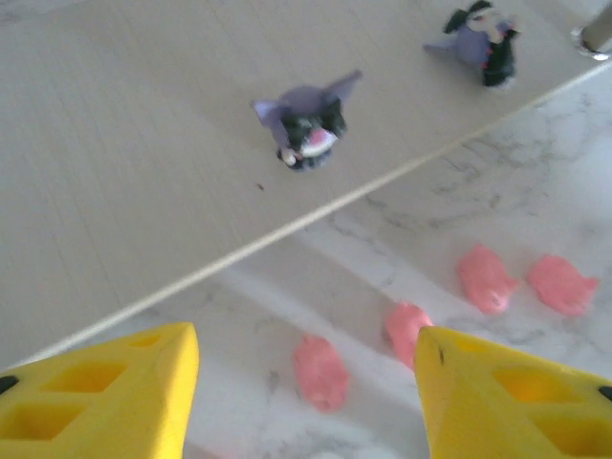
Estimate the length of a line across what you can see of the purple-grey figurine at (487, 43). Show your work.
Actual size ≈ 4.8 cm
Endpoints: (449, 20), (513, 60)
Apparent size = √((513 - 449)² + (60 - 20)²) = 75 px
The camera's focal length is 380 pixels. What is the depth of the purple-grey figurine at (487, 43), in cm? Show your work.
Depth = focal length × actual size / apparent size = 380 × 4.8 / 75 = 24.3 cm
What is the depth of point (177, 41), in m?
0.242
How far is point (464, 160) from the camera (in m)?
0.316
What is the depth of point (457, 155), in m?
0.316
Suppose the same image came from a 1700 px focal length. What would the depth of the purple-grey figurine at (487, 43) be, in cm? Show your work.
Depth = focal length × actual size / apparent size = 1700 × 4.8 / 75 = 108.8 cm
